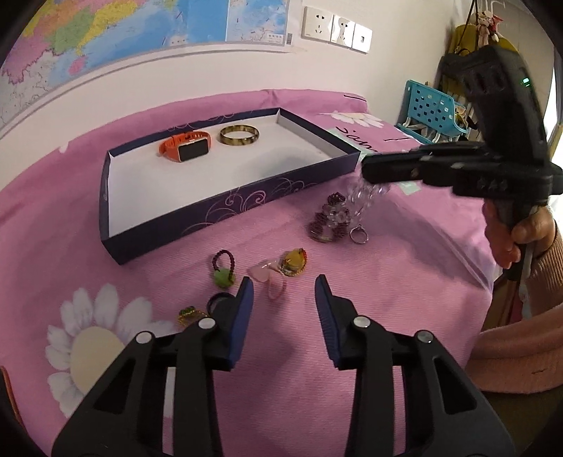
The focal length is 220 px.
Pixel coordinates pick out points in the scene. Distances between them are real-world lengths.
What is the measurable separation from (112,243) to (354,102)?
0.668m

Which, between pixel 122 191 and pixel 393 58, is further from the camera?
pixel 393 58

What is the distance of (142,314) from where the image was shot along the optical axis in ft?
0.399

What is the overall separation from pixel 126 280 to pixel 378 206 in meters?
0.265

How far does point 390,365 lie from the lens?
5.1 cm

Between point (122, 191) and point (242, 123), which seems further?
point (242, 123)

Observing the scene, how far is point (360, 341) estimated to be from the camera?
0.068 metres

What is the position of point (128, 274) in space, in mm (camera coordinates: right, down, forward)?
(-125, 39, 139)

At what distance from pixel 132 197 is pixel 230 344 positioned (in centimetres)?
20.9

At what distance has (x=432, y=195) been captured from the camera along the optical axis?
0.272 meters

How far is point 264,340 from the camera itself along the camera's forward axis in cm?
12.6

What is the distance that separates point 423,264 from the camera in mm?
180

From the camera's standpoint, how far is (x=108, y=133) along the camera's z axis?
0.255 meters

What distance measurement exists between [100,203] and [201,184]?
11.3 centimetres

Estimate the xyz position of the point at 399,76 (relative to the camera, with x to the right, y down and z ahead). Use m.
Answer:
(0.457, -0.590, 0.599)

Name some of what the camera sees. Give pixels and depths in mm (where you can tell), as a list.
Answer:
- plain black band (219, 302)
- round green stone (224, 272): 148 mm
- rigid mottled gold-brown bangle (239, 136)
- white floor (202, 180): 227 mm
- green-and-gold ring (190, 314)
- amber oval-stone ring (292, 263)

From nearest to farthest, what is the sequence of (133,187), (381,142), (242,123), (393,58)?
(133,187) → (242,123) → (381,142) → (393,58)

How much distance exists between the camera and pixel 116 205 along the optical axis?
0.185m
